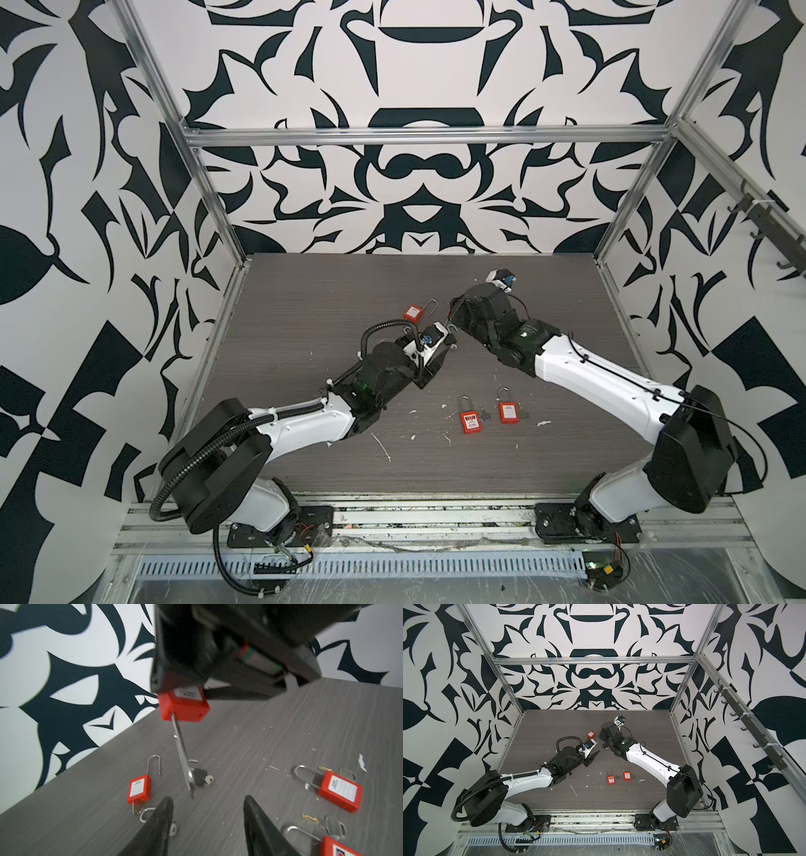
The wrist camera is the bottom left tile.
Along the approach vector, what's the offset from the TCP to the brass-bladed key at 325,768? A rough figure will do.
~14 centimetres.
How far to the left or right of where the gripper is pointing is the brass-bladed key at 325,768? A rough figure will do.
Right by 22 centimetres.
